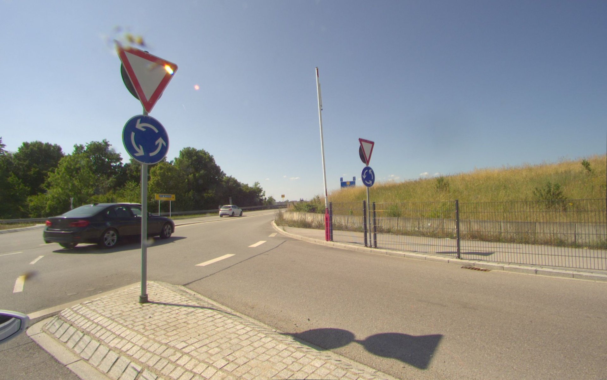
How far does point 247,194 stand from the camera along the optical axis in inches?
2663

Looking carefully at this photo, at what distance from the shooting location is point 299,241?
1139cm

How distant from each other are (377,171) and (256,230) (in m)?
8.49

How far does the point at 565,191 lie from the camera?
44.6 feet

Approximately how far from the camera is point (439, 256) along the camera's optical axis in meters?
7.48

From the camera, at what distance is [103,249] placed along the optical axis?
9.77 meters

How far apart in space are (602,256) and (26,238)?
19.9 m

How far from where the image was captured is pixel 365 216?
50.5ft

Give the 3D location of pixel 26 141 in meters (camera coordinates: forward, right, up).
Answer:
(55.07, -49.28, 9.22)

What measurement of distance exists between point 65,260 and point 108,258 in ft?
3.53

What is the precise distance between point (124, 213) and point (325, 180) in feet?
23.3

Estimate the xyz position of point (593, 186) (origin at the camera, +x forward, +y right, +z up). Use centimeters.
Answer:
(1377, 1285, 41)

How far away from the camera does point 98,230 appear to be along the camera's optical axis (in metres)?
9.66

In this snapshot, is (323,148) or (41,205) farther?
(41,205)

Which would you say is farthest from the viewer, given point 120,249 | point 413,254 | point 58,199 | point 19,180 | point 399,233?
point 19,180

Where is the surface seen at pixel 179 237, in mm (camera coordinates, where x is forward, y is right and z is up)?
(12804, -5146, -1671)

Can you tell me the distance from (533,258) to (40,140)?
242 ft

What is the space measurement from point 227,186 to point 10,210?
112 feet

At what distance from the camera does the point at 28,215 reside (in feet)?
132

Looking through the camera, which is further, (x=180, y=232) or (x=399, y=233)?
(x=180, y=232)

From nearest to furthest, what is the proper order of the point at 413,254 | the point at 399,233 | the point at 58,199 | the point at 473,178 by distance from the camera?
the point at 413,254
the point at 399,233
the point at 473,178
the point at 58,199

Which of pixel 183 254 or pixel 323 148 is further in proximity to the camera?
pixel 323 148

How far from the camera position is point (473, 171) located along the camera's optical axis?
21.0 m
